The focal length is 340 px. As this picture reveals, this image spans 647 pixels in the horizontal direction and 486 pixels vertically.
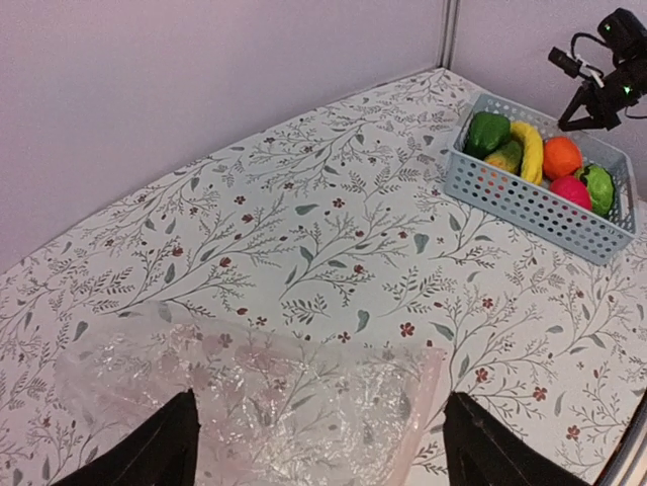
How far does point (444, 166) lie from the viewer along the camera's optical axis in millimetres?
512

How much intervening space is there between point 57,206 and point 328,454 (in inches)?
20.86

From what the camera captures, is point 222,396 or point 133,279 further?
point 133,279

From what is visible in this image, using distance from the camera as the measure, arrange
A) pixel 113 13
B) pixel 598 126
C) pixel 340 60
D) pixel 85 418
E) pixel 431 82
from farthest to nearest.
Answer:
pixel 431 82 > pixel 340 60 > pixel 598 126 > pixel 113 13 > pixel 85 418

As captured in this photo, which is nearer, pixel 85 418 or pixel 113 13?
pixel 85 418

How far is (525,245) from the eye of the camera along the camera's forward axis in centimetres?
41.0

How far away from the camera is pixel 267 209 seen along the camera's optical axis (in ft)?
1.557

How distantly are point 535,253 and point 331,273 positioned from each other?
0.907 ft

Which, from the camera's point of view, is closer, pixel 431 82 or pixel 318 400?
pixel 318 400

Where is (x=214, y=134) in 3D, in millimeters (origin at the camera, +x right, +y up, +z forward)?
(-183, 181, 561)

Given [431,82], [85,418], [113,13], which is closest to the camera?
[85,418]

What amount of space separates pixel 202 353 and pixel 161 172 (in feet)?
1.114

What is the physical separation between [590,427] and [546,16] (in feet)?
2.348

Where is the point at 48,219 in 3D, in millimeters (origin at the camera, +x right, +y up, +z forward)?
(-448, 32, 446)

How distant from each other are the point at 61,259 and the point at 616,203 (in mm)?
862

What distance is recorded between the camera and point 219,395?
1.046ft

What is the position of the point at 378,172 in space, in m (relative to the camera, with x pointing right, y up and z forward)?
(0.088, 0.099, 0.508)

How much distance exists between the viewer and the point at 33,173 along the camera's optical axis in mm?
389

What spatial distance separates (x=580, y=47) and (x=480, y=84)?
28.9cm

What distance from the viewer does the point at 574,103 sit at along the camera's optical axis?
1.333 feet

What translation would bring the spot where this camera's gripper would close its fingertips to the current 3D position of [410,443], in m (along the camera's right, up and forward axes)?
(0.086, -0.142, 0.186)

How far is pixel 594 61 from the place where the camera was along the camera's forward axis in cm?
45.8

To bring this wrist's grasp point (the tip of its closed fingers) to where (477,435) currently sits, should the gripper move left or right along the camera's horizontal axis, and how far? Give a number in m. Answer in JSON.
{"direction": "right", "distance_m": 0.038}

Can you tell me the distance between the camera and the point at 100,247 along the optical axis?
1.474 feet

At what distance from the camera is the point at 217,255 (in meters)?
0.430

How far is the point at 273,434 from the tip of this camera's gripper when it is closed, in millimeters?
247

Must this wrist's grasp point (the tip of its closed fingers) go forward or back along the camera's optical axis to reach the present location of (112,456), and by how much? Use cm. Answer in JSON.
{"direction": "back", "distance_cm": 3.7}
